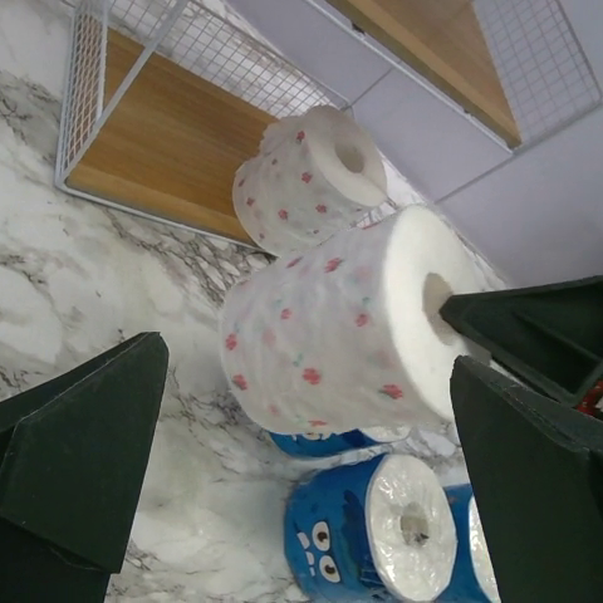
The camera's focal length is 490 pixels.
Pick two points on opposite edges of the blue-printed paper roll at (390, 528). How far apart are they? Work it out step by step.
Physical size ~ 14.2 cm
Edge pixels: (285, 528), (454, 528)
Apparent size = 454 - 285 = 169 px
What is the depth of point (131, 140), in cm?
43.8
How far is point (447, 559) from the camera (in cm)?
39.7
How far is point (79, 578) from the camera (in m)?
0.098
